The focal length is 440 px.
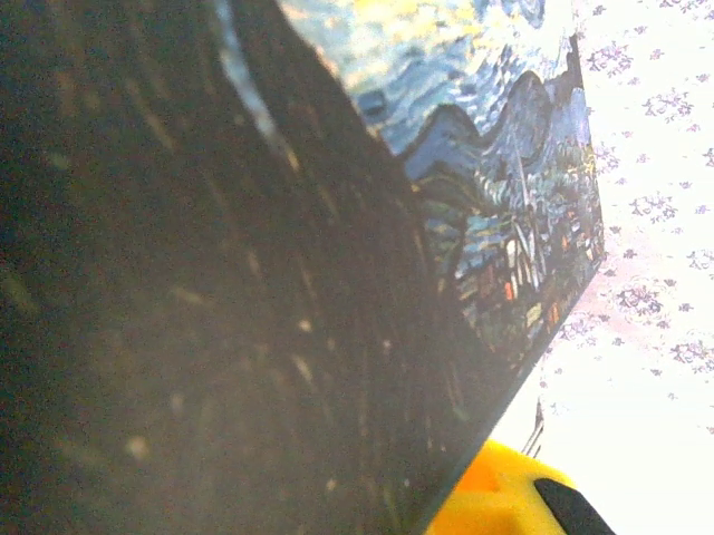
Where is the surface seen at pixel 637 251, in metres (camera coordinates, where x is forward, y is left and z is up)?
(0.515, -0.336, 0.019)

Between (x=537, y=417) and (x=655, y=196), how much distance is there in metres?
0.324

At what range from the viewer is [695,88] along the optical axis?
0.464 m

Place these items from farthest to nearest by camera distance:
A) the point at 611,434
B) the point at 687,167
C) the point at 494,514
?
1. the point at 611,434
2. the point at 687,167
3. the point at 494,514

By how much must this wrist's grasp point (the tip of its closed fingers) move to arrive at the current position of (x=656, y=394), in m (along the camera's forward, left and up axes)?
(0.429, -0.362, -0.118)

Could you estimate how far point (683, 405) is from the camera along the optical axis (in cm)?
50.6

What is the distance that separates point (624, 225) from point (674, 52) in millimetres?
191

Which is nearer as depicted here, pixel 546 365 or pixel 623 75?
pixel 623 75

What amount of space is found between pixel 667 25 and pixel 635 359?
14.98 inches

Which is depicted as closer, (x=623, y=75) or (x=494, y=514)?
(x=494, y=514)

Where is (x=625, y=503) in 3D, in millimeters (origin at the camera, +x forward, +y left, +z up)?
(557, -349, -303)

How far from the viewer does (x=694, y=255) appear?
0.482 meters

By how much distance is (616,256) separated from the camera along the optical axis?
0.531 meters

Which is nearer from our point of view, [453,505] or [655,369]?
[453,505]

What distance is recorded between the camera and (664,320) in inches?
20.00

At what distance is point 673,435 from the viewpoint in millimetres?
517

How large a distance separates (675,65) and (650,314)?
0.280m

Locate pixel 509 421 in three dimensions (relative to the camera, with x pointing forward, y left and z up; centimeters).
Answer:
(48.3, -17.2, -17.1)

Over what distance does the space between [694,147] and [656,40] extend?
0.412 ft

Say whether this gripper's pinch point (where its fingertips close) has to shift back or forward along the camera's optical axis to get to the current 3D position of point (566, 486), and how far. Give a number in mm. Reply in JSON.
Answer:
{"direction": "back", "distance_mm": 32}

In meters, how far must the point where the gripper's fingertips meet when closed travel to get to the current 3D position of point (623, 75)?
0.571

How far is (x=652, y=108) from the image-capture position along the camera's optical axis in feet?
1.600

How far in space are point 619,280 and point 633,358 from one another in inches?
3.83

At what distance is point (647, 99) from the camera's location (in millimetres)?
489

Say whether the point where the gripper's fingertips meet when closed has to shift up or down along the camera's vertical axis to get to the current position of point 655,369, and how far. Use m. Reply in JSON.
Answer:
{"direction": "down", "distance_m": 0.088}

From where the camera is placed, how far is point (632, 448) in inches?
21.46

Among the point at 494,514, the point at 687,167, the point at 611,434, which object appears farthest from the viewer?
the point at 611,434
